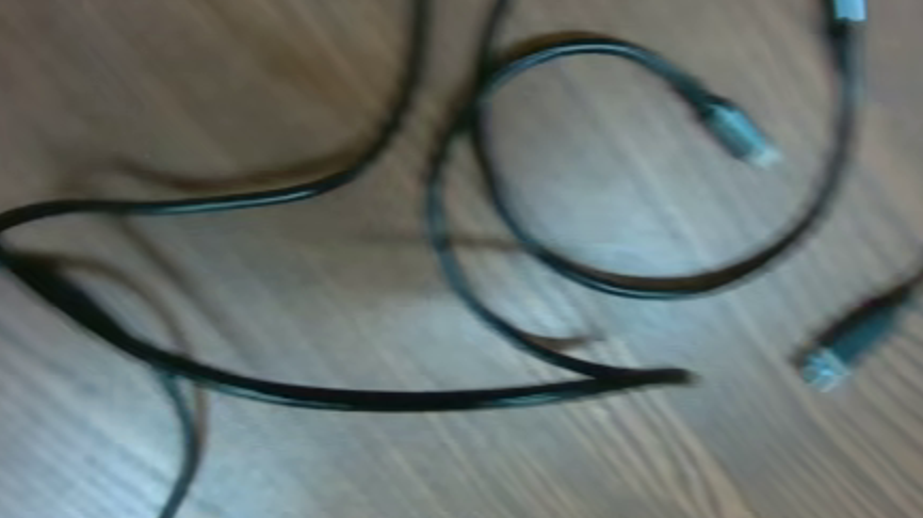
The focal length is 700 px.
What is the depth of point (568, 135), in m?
0.237
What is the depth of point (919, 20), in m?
0.234
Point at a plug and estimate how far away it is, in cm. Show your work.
Position in the image: (849, 340)
Edge pixels: (807, 383), (897, 292)
Apparent size = sqrt((897 - 807)^2 + (383 - 292)^2) = 128 px
Actual size ≈ 4.8 cm
Depth = focal length * actual size / apparent size = 700 * 4.8 / 128 = 26.2 cm
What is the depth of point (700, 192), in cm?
24.6
